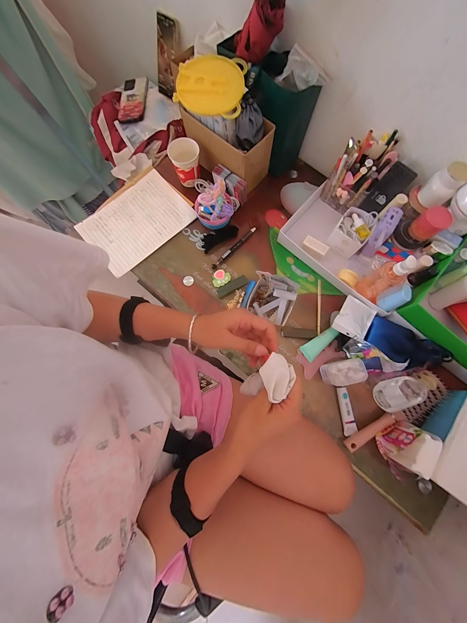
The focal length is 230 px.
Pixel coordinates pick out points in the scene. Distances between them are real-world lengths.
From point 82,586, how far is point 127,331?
0.874 feet

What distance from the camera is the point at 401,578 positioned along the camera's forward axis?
0.423 meters

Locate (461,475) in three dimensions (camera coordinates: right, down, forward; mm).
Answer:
(349, 251, 356)

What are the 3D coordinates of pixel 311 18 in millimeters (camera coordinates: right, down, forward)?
(143, -535, 424)

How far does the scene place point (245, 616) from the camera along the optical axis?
0.654 metres

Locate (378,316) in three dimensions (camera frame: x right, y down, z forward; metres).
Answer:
(0.314, 0.010, 0.504)

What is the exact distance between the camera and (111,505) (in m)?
0.217

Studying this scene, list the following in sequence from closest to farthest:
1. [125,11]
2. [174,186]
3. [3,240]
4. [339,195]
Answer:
[3,240]
[339,195]
[174,186]
[125,11]

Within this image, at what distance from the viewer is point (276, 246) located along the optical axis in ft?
1.896

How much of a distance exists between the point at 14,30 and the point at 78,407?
908mm

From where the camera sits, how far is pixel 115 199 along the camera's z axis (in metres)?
0.591

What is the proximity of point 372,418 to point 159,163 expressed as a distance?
80.9 cm

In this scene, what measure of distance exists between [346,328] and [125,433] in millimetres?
435

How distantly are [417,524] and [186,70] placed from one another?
0.981m

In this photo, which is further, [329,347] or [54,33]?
[54,33]

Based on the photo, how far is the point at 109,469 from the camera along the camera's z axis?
223 mm

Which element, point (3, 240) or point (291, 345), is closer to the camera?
point (3, 240)

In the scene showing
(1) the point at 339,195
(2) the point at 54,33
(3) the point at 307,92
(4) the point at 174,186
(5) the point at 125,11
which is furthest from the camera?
(5) the point at 125,11

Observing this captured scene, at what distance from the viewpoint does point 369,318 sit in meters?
0.496

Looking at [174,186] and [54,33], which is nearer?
[174,186]

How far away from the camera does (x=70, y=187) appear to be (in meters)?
0.892

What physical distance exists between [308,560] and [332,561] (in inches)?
1.25

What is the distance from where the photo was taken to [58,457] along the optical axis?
0.186 metres
